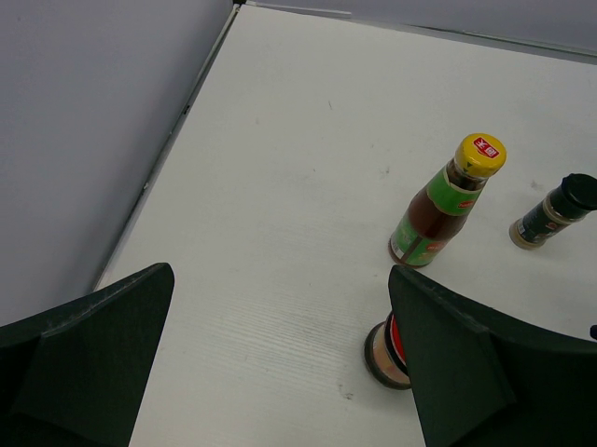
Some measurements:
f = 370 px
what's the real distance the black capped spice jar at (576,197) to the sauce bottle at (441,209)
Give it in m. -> roughly 0.148 metres
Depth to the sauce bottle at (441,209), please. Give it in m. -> roughly 0.297 metres
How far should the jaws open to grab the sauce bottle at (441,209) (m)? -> roughly 0.041 metres
